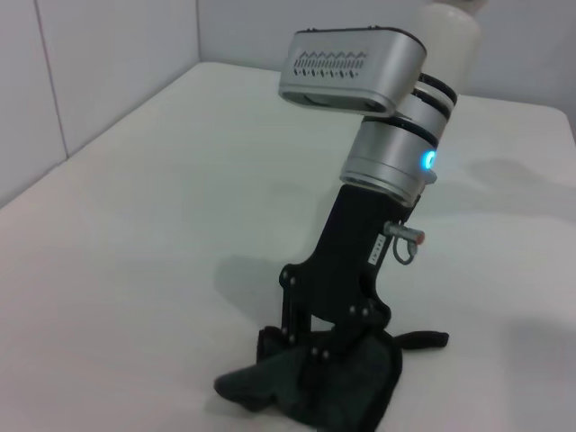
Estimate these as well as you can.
Prompt: Quick one: depth of pixel [551, 85]?
Response: approx. 84.3 cm

Prompt: Quick one: depth of pixel [198, 350]?
Response: approx. 42.3 cm

Prompt: Quick one: depth of pixel [114, 233]?
Response: approx. 54.0 cm

Prompt: Quick one: depth of pixel [289, 286]?
Response: approx. 38.0 cm

Prompt: Quick one: depth of pixel [565, 115]?
Response: approx. 83.6 cm

